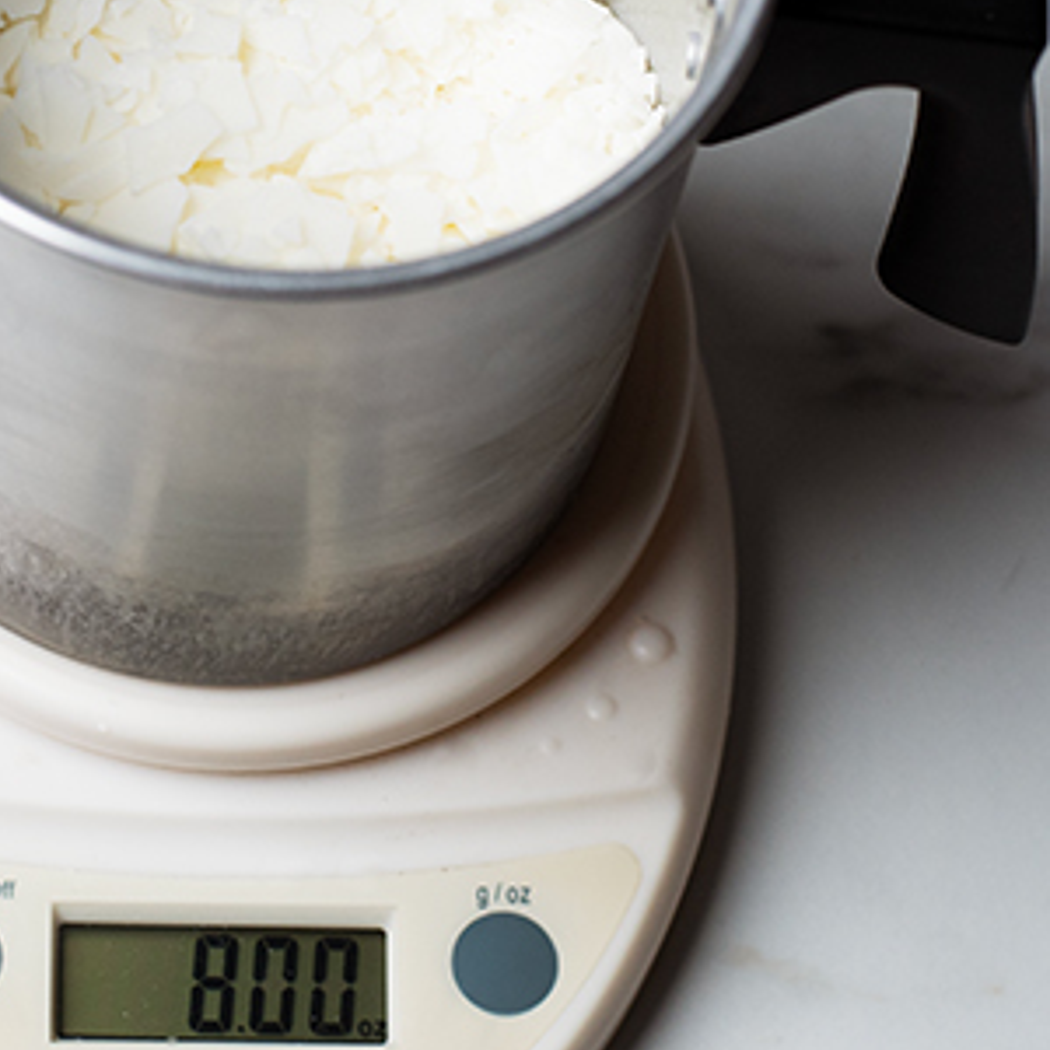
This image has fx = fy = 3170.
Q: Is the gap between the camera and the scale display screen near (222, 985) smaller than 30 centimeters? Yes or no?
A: No
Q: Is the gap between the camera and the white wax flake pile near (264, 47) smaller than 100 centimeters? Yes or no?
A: Yes
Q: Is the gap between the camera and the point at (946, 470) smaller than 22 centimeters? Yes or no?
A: No
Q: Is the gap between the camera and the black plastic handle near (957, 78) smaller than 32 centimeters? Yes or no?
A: No
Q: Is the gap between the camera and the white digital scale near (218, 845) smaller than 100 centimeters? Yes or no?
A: Yes
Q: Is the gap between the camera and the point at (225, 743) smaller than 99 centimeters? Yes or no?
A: Yes
